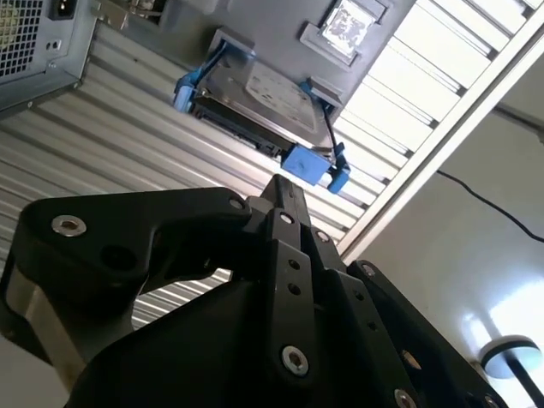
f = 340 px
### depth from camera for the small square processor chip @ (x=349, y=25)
The depth is 0.294 meters.

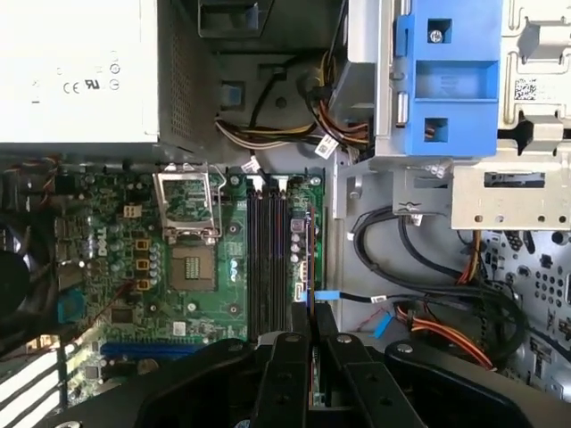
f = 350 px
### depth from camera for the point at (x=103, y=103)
The depth is 0.171 meters.

